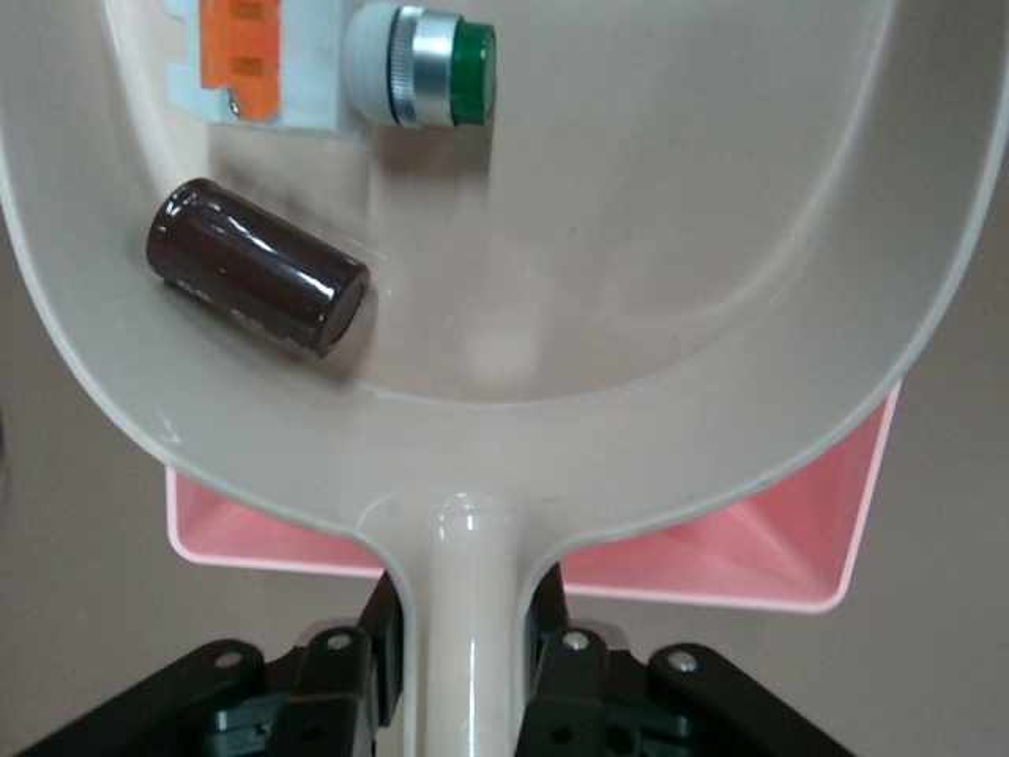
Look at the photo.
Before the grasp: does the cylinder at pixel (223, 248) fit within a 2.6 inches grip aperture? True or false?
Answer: true
